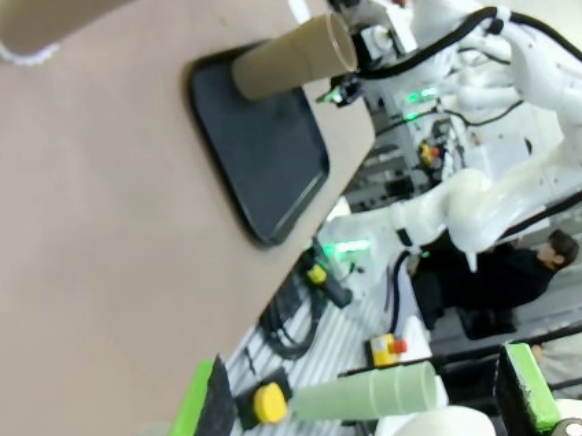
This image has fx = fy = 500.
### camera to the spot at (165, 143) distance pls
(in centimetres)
52.2 centimetres.

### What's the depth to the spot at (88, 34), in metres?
It's 0.444 metres away.

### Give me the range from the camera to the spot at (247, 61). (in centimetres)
The spot at (247, 61) sits about 66.4 centimetres away.

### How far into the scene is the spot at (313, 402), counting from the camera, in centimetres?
Around 86.0 centimetres.

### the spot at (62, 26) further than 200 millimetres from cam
Yep

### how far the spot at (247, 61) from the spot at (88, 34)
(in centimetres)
roughly 26.4 centimetres

